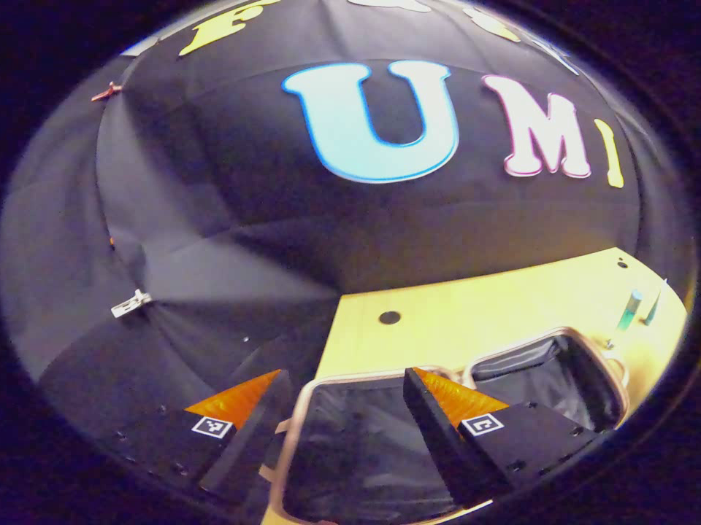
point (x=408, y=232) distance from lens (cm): 49
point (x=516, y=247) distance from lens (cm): 49
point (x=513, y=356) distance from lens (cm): 26
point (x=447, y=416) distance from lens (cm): 7
